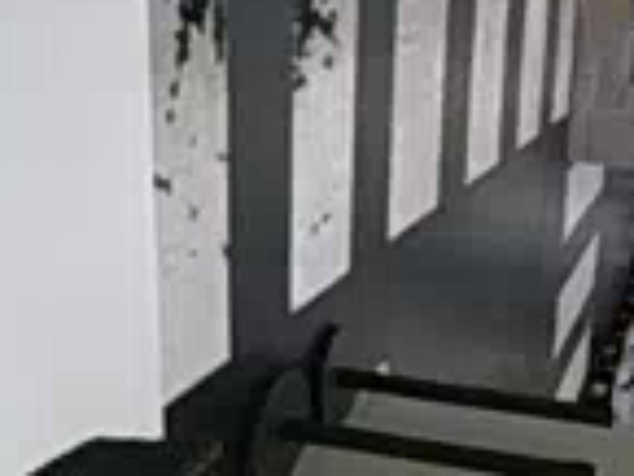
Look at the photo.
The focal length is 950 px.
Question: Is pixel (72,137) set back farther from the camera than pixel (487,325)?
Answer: No.

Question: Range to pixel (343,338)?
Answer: It's roughly 3.10 m from the lens.

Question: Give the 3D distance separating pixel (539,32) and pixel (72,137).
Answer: Best guess: 4.83 m.

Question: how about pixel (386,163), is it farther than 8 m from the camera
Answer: No.

